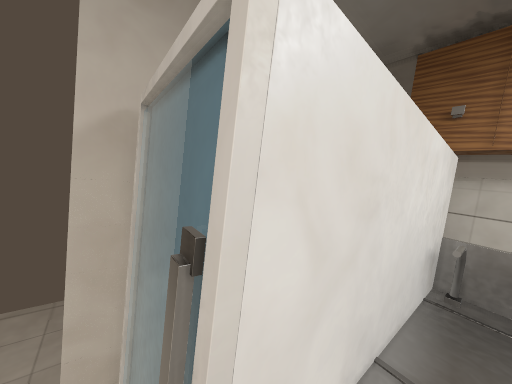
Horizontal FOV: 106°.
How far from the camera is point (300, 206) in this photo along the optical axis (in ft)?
1.237

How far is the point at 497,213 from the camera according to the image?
167.3 centimetres

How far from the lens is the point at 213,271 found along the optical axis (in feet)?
0.960

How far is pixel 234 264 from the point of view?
296 mm

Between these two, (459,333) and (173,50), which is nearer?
(173,50)

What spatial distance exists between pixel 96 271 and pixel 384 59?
3.365 meters

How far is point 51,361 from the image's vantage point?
1.518 metres

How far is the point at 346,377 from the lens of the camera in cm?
65.2

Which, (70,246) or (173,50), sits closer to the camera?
(173,50)

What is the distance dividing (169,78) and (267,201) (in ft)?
1.931

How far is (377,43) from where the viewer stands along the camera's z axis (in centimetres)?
207.4

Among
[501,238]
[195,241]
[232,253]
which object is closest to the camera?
[232,253]

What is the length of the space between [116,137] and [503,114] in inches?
106.61

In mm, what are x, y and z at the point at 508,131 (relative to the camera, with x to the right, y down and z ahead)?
(1912, -458, 1476)

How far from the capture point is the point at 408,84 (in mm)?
2208

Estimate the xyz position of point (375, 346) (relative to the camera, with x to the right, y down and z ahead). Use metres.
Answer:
(0.497, 0.643, 0.811)

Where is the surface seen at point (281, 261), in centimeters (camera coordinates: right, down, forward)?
(4.8, 13.0, 36.4)

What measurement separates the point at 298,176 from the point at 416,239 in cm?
102.7

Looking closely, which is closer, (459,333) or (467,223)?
(459,333)

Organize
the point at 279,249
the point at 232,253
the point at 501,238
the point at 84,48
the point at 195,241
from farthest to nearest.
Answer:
the point at 501,238 → the point at 84,48 → the point at 279,249 → the point at 195,241 → the point at 232,253

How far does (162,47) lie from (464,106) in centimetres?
233.4

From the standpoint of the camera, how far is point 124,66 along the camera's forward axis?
102.9 cm

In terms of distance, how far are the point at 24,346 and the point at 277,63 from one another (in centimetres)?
276.6
